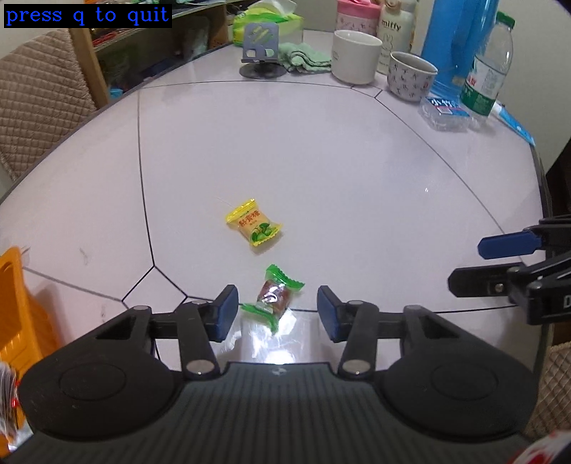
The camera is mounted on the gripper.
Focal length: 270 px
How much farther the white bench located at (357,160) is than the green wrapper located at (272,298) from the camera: 110 mm.
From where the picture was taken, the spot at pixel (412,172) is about 286 mm away.
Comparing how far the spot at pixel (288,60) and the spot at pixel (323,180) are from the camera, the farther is the spot at pixel (288,60).
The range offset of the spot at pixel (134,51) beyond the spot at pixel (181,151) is 636 mm.
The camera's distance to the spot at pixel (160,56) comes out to 1054 mm.
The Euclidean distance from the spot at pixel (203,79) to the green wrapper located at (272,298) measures 412 mm.
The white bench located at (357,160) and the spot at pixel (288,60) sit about 267 mm from each other.
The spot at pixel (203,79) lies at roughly 415 mm from the camera.
